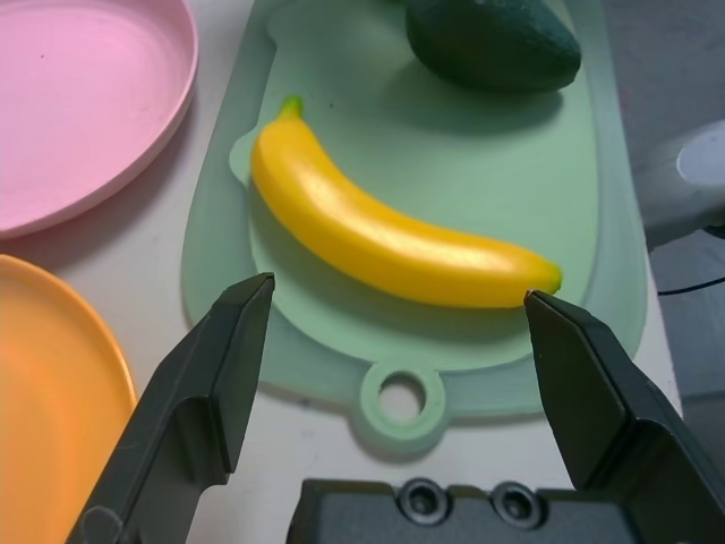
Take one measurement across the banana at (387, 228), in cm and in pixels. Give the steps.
Real size ≈ 13.4 cm
Edges: (254, 142), (507, 307)
Size in pixels = √((507 - 254)² + (307 - 142)²) = 302 px
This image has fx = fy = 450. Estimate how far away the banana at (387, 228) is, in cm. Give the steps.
Depth = focal length · real size / size in pixels = 450 · 13.4 / 302 = 20.0 cm
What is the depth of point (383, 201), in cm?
22.6
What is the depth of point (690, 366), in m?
0.788
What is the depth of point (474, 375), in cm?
19.0
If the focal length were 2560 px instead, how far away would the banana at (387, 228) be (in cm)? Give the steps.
Depth = focal length · real size / size in pixels = 2560 · 13.4 / 302 = 113.6 cm
